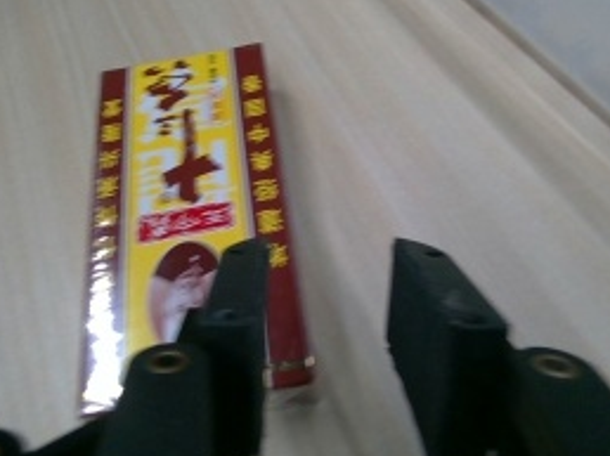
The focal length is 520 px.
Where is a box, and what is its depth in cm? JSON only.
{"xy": [190, 197], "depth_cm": 14.9}
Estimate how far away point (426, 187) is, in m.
0.17
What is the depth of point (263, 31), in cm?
21.6
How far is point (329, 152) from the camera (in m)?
0.18
